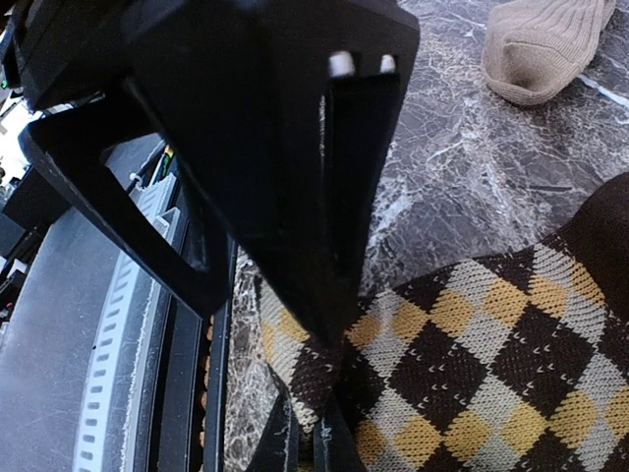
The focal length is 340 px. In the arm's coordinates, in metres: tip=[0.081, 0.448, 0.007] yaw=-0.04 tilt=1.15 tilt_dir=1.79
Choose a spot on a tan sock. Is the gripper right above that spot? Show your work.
Tan sock: at (541, 41)
Going straight down, the gripper lands at: (323, 411)
Gap right in the image ≈ 0.123 m
Gap up in the image ≈ 0.115 m
Image right, in the arm's axes = (cos(yaw), sin(yaw)) = (cos(-0.04), sin(-0.04)) = (0.999, -0.040)
Image up, in the arm's axes = (-sin(yaw), cos(yaw)) = (0.040, 0.999)
Move = gap right * image right + gap up * image up = 0.123 * (0.999, -0.040) + 0.115 * (0.040, 0.999) = (0.127, 0.110) m
Goal = tip + move = (0.081, 0.448) + (0.127, 0.110) = (0.208, 0.558) m
Distance to move = sqrt(0.127^2 + 0.110^2) = 0.168 m
Lined up (within 0.02 m)? 0.168 >= 0.02, so no
